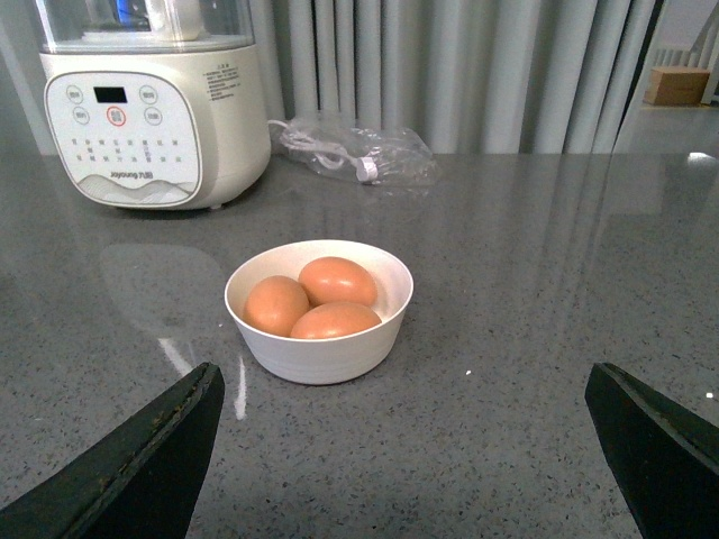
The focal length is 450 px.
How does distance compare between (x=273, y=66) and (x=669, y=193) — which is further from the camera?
(x=273, y=66)

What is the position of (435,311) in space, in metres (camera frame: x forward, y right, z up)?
(0.339, 0.056, -0.028)

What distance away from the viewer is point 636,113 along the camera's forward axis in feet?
2.26

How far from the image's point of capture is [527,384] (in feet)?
0.89

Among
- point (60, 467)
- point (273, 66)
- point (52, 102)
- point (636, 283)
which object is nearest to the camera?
point (60, 467)

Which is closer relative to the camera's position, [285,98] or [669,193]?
[669,193]

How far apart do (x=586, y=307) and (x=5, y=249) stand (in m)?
0.54

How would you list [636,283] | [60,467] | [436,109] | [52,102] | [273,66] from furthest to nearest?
[436,109] → [273,66] → [52,102] → [636,283] → [60,467]

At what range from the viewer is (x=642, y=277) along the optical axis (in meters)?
0.38

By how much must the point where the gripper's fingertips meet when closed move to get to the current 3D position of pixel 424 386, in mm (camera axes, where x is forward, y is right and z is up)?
(171, 31, -45)

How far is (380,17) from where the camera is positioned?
0.61 meters

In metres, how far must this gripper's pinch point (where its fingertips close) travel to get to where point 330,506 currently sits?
0.14

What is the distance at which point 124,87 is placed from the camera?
411 millimetres

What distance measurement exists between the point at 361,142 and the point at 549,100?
32.0 centimetres

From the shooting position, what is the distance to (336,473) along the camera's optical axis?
0.728 feet

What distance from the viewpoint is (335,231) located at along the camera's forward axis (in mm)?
466

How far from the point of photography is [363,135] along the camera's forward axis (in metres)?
0.58

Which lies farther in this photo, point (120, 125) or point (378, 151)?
point (378, 151)

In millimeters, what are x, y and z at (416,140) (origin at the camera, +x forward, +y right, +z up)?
(592, 74, 178)

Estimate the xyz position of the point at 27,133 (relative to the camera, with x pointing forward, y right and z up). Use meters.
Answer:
(0.722, -0.543, 0.232)

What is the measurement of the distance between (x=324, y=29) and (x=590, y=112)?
0.42 metres

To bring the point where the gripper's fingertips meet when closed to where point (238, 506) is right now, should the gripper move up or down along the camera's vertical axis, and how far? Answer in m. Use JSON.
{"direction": "down", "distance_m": 0.086}

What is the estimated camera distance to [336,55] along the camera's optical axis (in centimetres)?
64.2

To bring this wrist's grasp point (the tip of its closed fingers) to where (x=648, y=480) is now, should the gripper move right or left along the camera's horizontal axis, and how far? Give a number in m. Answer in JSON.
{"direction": "right", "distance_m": 0.045}

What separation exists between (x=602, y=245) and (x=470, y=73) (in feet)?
1.21

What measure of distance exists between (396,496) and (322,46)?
60.2cm

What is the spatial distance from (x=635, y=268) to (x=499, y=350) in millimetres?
182
